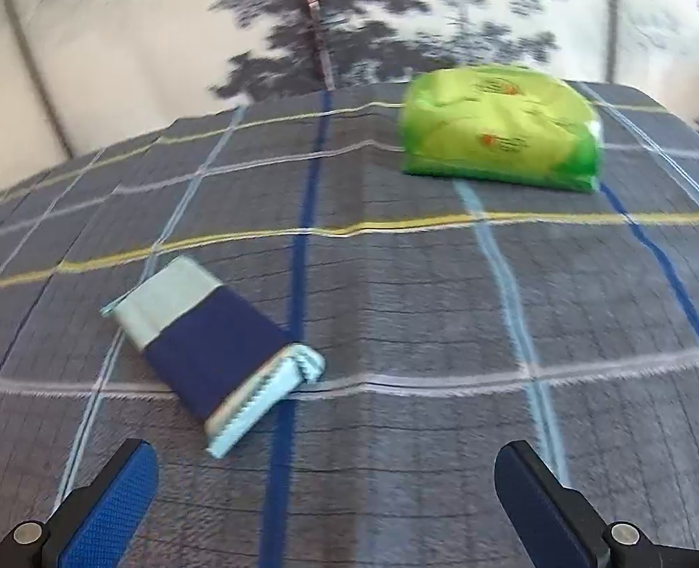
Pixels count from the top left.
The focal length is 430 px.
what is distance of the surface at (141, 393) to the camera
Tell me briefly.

The surface at (141, 393) has a depth from the camera of 18.2 centimeters.

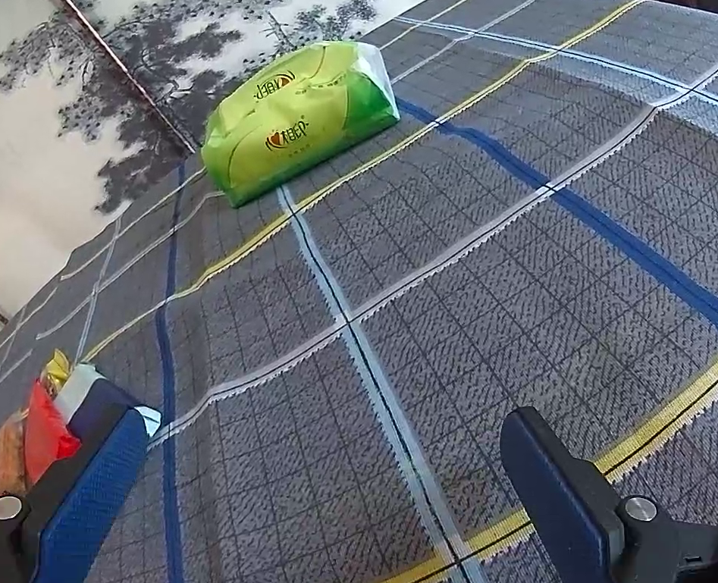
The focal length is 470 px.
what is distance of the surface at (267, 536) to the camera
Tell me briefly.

The surface at (267, 536) has a depth from the camera of 14.2 centimeters.

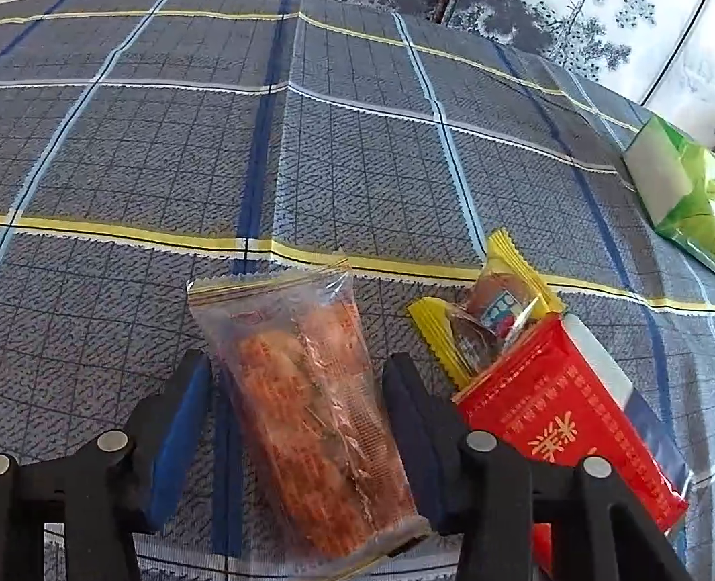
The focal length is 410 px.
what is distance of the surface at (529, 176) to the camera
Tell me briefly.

The surface at (529, 176) has a depth from the camera of 22.8 centimeters.

